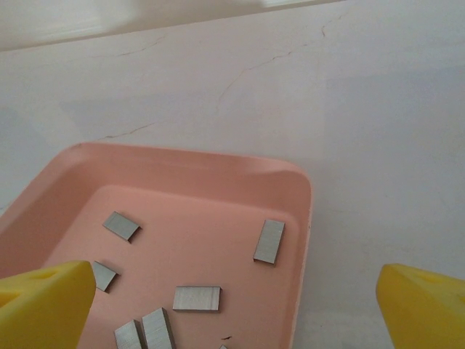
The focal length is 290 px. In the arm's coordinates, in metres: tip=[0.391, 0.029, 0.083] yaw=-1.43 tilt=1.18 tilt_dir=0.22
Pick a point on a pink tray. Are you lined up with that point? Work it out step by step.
Pink tray: at (200, 206)
Spot straight below the gripper: (259, 326)
Offset right in the image ≈ -0.037 m
Offset up in the image ≈ 0.077 m
Image right, in the arm's axes = (cos(yaw), sin(yaw)) = (cos(-1.43), sin(-1.43)) = (0.140, -0.990)
Image up, in the arm's axes = (-sin(yaw), cos(yaw)) = (0.990, 0.140)
Move = offset right × image right + offset up × image up = -0.037 × (0.140, -0.990) + 0.077 × (0.990, 0.140) = (0.071, 0.047) m
Goal = tip + move = (0.391, 0.029) + (0.071, 0.047) = (0.462, 0.076) m
Distance to move = √(0.071² + 0.047²) = 0.085 m
Lined up (within 0.02 m)? 0.085 ≥ 0.02, so no
